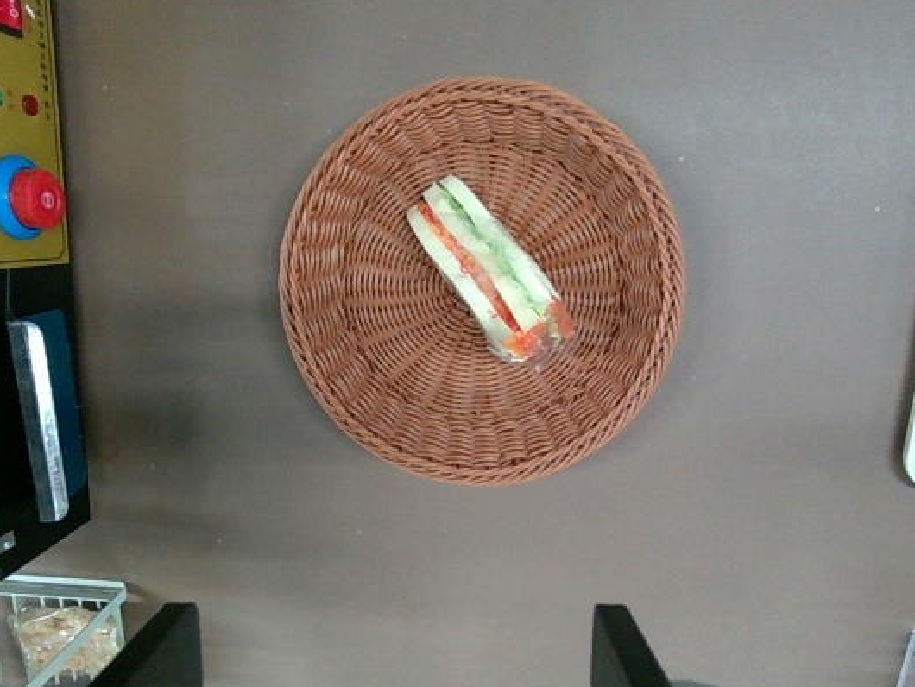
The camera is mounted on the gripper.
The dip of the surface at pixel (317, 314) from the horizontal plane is 59°.
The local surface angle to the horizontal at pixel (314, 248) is 58°.
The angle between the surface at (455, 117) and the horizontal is 58°.
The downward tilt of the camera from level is 77°.
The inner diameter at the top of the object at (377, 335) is 27.4 centimetres.
